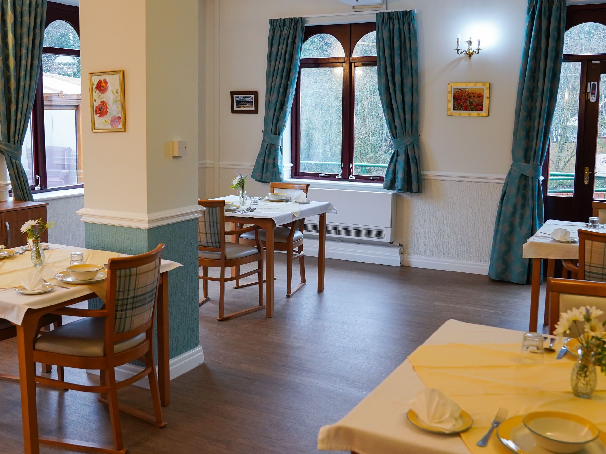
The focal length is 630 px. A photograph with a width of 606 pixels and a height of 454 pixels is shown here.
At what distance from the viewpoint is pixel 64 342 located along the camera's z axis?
296 centimetres

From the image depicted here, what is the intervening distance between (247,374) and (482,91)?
13.2ft

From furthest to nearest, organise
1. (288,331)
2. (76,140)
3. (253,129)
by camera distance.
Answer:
1. (253,129)
2. (76,140)
3. (288,331)

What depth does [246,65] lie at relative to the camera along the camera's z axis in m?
7.55

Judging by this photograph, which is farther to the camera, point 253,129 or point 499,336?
point 253,129

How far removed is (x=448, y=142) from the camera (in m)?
6.72

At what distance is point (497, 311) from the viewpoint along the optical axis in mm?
5429

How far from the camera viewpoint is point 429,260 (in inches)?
276

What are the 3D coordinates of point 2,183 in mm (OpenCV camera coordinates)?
(-2648, -385, 5423)

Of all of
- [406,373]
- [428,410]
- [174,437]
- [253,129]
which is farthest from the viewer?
[253,129]

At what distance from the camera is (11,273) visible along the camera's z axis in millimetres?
3185

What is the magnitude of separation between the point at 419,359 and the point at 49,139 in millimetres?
5049

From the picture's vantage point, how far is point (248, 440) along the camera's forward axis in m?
3.18

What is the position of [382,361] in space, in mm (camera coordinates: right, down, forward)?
(520, 889, 4264)

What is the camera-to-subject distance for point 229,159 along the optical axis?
7860mm

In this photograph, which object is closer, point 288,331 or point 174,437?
point 174,437

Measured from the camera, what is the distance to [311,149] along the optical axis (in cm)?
761

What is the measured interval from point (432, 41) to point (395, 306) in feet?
9.51

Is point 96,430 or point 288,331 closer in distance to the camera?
point 96,430

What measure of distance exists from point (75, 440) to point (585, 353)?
238 cm

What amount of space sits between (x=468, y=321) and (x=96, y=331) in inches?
128

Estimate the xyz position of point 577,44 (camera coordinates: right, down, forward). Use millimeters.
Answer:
(2660, -1784, 6242)

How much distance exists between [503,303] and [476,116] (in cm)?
200
